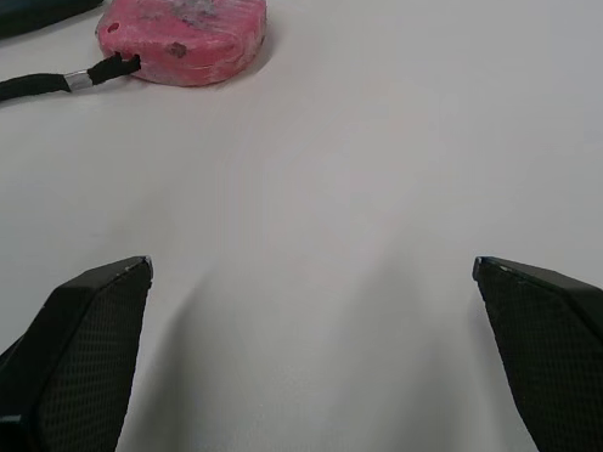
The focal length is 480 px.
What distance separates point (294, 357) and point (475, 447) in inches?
1.68

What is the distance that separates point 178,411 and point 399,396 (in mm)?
50

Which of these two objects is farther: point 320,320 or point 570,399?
point 320,320

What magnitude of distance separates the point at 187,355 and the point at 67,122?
0.097m

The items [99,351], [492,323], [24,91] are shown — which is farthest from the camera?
[24,91]

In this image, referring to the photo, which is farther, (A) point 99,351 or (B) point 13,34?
(B) point 13,34

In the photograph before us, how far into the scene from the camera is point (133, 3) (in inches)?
6.94

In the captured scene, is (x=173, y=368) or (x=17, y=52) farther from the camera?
(x=17, y=52)

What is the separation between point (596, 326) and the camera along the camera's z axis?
0.069 m

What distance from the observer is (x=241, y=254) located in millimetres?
128

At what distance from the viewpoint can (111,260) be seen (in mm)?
124

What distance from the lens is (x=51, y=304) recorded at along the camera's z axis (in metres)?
0.068

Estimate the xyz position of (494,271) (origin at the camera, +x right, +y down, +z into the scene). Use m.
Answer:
(0.039, 0.009, 0.098)

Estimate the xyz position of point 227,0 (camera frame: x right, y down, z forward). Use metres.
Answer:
(-0.028, -0.085, 0.179)

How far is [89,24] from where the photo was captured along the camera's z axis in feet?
0.658

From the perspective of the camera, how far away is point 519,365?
89 millimetres

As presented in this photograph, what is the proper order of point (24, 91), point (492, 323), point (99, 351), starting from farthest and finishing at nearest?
point (24, 91) → point (492, 323) → point (99, 351)

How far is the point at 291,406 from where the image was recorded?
0.346ft

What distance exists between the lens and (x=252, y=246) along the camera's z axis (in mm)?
130

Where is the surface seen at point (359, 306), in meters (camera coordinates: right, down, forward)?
(0.014, 0.020, 0.120)

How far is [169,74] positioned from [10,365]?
135 mm

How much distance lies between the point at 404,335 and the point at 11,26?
19.3 cm
